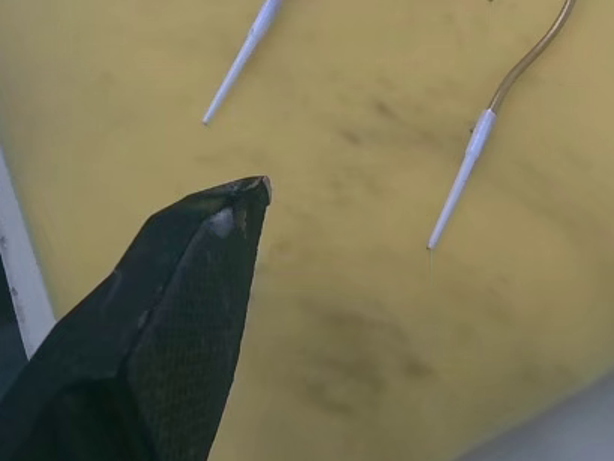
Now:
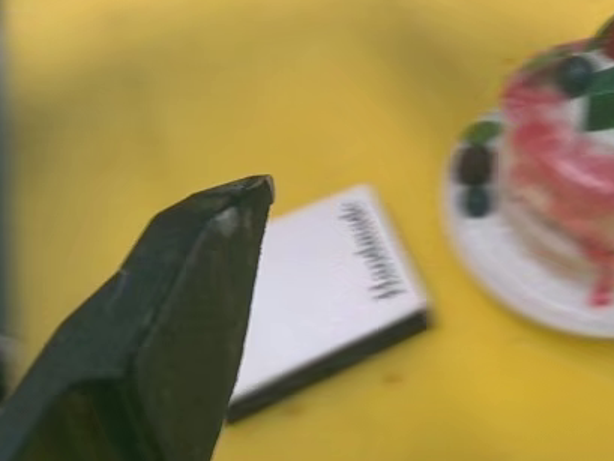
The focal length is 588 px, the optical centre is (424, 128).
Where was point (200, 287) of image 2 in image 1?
on the gripper
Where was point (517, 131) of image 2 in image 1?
out of view
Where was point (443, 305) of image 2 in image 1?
out of view
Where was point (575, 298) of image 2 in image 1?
out of view
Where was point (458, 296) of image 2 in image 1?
out of view
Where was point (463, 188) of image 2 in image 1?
out of view
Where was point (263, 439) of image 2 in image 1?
out of view
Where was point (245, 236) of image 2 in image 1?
on the gripper
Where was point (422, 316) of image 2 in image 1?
out of view
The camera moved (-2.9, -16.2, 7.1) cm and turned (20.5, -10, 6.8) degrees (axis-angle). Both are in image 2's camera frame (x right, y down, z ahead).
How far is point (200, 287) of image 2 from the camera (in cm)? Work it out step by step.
Same point in image 1: it moves with the camera, so can't triangulate
Estimated depth: about 7.0 cm
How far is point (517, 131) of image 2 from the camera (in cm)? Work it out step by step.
Same point in image 1: out of view, so can't triangulate
Estimated depth: about 20.4 cm
